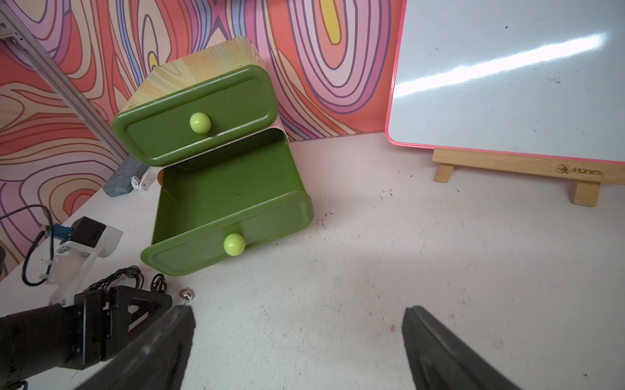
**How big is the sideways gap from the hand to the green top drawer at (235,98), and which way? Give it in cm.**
Taken left-right from the claw, the green top drawer at (235,98) is located 8.8 cm left.

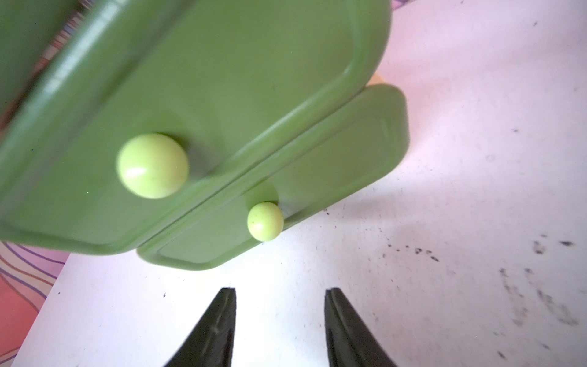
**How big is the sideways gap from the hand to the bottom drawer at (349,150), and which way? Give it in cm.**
Taken left-right from the claw, the bottom drawer at (349,150) is located 3.5 cm right.

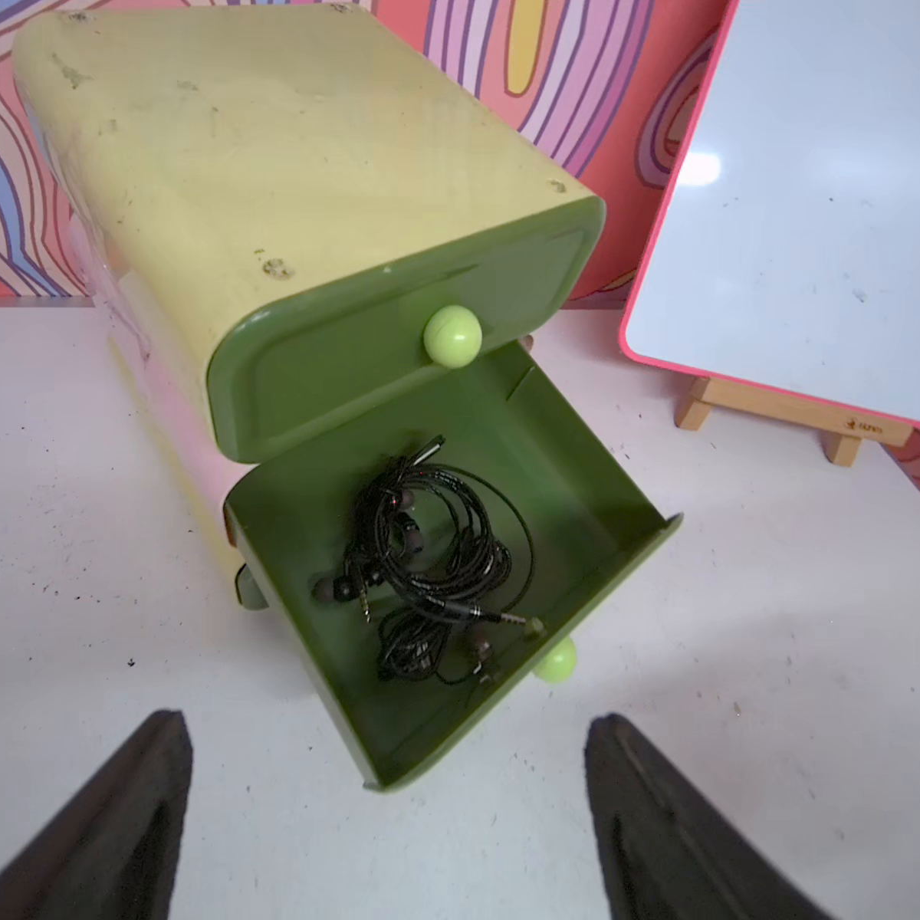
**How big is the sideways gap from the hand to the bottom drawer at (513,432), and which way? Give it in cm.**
Taken left-right from the claw, the bottom drawer at (513,432) is located 7.2 cm right.

